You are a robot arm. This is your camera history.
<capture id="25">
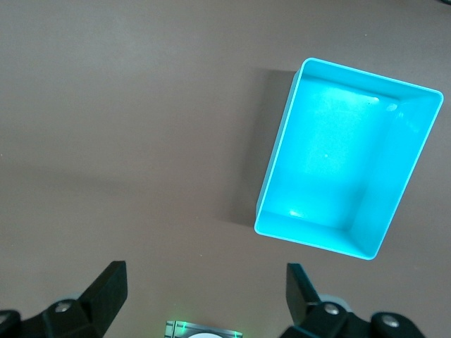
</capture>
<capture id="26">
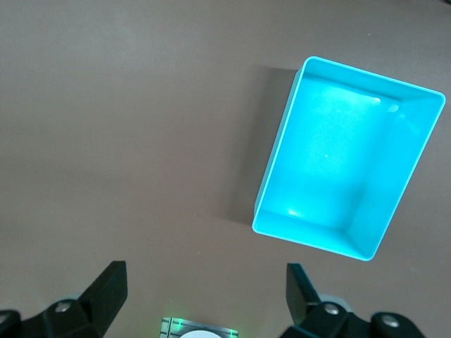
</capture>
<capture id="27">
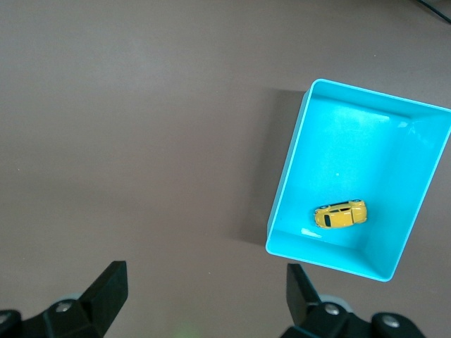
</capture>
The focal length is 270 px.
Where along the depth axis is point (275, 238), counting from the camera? Around 559 mm
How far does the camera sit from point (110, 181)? Around 605 mm
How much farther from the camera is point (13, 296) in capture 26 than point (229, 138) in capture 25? 118 mm
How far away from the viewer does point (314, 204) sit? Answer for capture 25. Around 597 mm
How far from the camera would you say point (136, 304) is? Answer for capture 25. Around 675 mm
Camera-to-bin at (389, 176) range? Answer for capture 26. Around 515 mm
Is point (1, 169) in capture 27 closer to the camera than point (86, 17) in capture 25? No
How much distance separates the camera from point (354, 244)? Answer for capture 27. Around 593 mm
